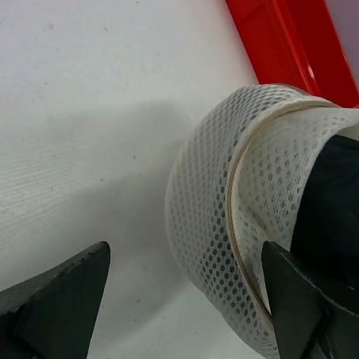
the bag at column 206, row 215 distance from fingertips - 2.3 centimetres.
